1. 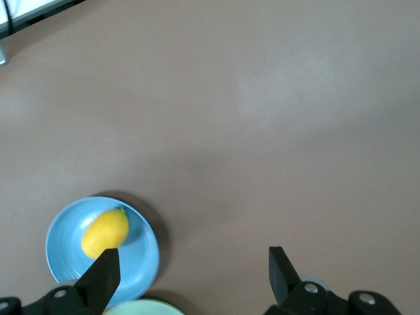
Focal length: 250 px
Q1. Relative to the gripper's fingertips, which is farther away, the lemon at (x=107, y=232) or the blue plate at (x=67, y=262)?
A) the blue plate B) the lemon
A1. A

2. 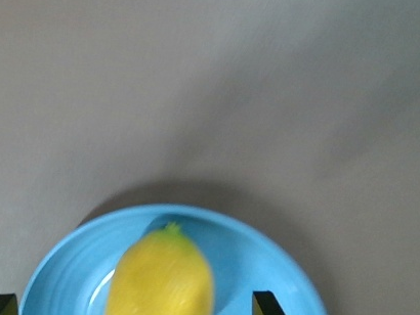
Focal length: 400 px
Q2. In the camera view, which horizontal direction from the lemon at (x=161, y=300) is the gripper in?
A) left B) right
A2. A

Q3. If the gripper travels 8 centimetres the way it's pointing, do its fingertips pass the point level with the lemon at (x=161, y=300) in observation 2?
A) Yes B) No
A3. A

